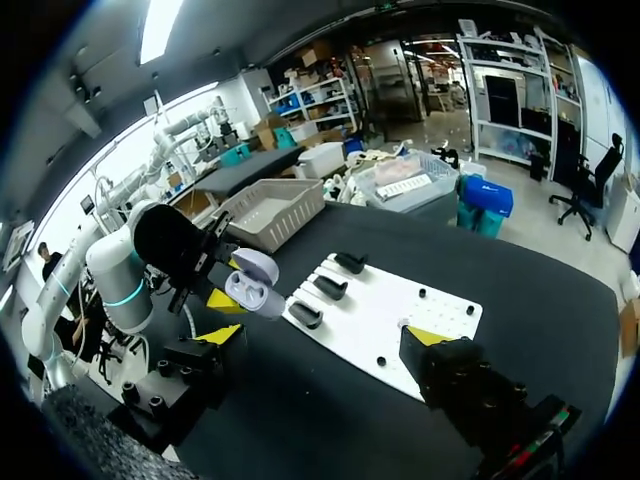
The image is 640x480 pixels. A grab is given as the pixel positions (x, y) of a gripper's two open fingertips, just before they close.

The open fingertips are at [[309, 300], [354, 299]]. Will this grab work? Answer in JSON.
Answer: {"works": false, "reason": "slips"}

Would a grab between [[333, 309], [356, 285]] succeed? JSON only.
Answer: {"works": true}

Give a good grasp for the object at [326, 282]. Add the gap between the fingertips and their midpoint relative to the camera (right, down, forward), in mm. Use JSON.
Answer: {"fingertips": [[323, 303], [339, 281]], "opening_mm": 48, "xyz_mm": [12, 68, 344]}

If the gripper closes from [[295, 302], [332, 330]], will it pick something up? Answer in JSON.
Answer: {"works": true}

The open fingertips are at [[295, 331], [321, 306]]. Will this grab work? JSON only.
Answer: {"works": true}

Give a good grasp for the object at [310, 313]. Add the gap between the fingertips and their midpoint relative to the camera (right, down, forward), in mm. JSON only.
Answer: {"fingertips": [[298, 331], [318, 307]], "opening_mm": 51, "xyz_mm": [-24, 106, 316]}

